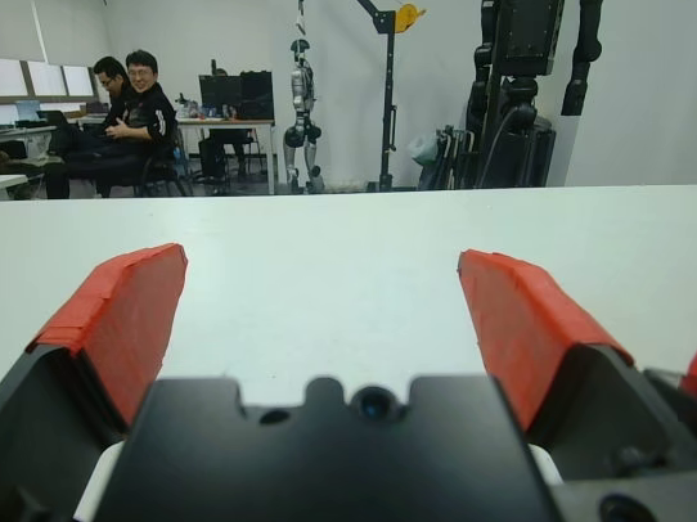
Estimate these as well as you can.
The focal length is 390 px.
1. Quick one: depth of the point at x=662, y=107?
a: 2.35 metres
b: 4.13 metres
a
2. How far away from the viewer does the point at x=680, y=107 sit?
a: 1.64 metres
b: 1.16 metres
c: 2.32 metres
c
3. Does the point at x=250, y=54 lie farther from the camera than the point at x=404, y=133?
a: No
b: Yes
b
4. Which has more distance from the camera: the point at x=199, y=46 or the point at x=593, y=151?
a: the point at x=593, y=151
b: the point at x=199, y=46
b
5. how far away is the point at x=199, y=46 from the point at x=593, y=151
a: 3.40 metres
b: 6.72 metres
a
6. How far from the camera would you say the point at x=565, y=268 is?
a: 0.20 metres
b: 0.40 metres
b
